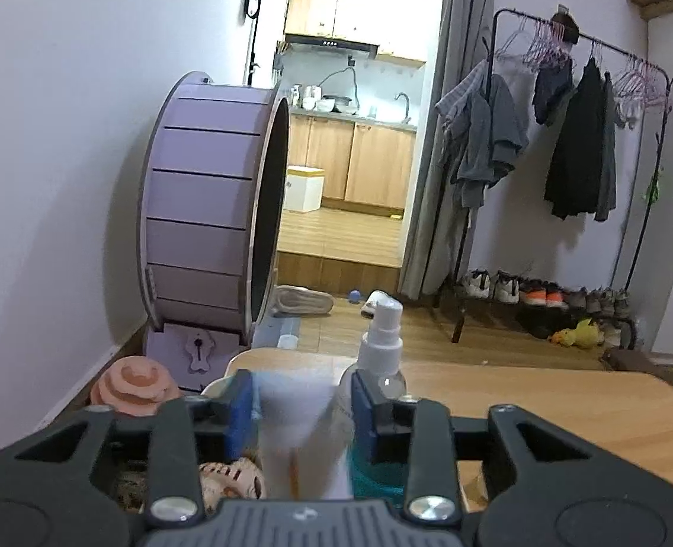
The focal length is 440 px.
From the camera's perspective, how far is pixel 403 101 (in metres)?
3.727

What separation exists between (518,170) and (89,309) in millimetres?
1924

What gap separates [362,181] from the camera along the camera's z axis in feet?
11.613

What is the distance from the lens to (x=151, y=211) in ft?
3.153

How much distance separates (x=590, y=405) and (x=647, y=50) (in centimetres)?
248.3

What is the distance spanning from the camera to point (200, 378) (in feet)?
3.679

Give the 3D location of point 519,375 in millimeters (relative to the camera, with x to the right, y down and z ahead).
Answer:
(212, 116, 470)

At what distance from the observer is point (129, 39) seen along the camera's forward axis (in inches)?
36.18

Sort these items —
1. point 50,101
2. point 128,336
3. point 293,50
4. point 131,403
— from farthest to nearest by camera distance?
point 293,50
point 128,336
point 131,403
point 50,101

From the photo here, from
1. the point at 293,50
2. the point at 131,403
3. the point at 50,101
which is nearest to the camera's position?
the point at 50,101

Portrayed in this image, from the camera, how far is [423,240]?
6.653ft

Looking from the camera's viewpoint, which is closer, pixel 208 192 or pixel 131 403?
pixel 131 403

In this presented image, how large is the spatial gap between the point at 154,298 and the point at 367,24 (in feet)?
10.745

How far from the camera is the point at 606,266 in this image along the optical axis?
2.114m

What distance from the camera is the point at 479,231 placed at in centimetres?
208.2

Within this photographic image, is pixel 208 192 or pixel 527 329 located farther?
pixel 527 329

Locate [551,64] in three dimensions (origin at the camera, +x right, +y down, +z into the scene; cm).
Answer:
(97.5, -92.3, 164.8)

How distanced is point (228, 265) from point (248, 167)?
0.228 meters

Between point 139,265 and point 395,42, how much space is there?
3.268 meters

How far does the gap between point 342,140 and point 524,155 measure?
1793 millimetres

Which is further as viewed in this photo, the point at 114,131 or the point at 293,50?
the point at 293,50

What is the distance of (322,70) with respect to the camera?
3690 mm

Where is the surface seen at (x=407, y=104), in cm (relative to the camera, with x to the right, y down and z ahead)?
(65.4, -150.3, 372.0)
